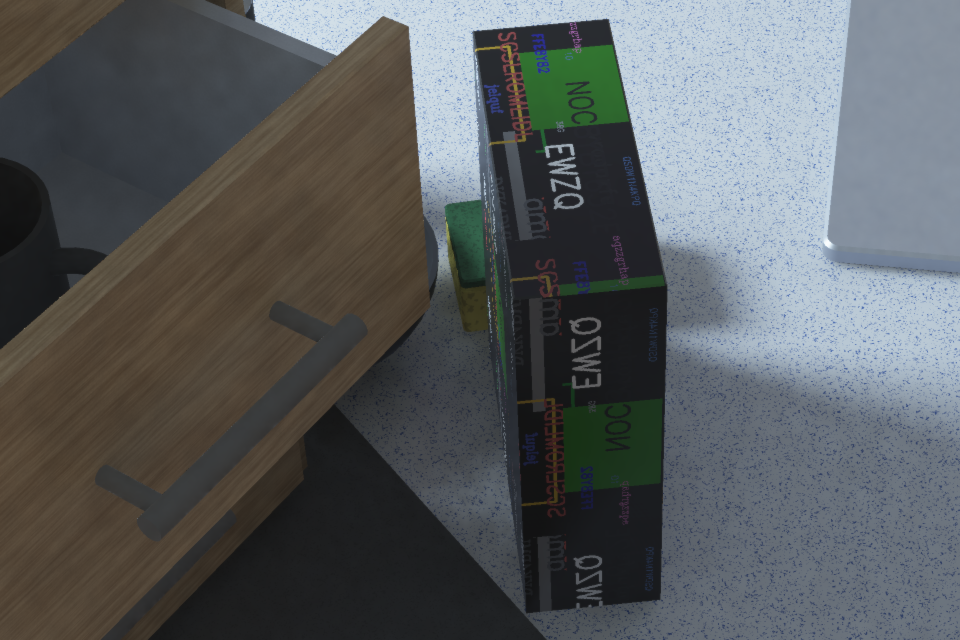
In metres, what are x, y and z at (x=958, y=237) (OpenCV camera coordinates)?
(0.252, -0.043, 1.235)

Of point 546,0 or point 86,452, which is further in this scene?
point 546,0

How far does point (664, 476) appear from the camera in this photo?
1140mm

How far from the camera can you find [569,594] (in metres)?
1.08

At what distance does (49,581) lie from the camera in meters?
0.82

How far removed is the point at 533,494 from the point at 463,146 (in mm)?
345

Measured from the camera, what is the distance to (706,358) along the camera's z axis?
1.20m

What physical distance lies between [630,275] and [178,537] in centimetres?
21.1

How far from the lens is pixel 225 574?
1106 mm

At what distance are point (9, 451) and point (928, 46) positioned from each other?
2.429ft

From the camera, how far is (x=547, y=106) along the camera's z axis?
1025 mm

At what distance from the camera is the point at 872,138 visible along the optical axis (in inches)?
50.93

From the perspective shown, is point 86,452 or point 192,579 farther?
point 192,579

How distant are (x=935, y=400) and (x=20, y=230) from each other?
0.48m

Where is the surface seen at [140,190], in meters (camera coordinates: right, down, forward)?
(-0.150, -0.057, 1.036)

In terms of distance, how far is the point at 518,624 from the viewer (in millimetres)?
1078

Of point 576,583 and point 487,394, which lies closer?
point 576,583
